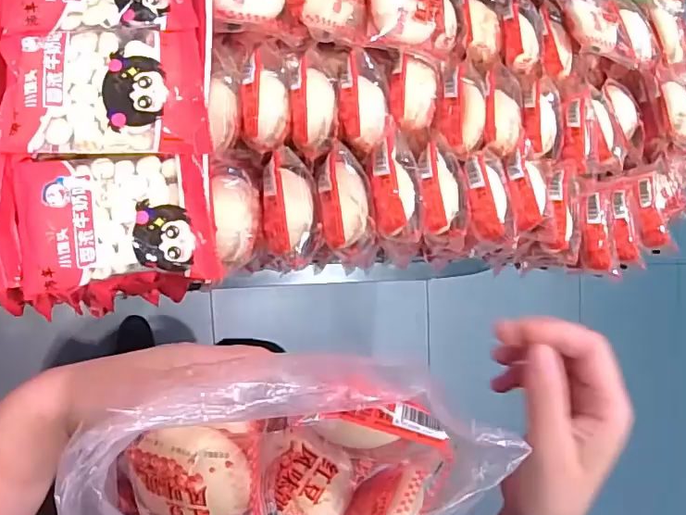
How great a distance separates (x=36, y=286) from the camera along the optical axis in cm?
27.0

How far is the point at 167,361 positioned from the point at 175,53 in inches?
6.73

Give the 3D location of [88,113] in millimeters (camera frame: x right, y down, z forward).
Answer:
(-126, -78, 264)

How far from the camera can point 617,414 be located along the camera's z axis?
27.3 cm

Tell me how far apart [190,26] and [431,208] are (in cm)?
21.5

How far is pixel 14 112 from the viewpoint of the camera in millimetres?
243

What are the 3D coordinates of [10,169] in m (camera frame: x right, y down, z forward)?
(-0.179, -0.055, 0.273)

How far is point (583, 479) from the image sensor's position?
0.27m

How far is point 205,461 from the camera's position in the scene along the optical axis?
23.0cm

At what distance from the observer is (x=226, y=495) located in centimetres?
24.1

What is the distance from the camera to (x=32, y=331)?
127.8cm

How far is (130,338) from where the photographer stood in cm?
132.7

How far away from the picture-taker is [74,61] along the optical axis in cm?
26.1

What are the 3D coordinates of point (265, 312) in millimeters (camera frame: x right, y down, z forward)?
(-199, 142, 1449)
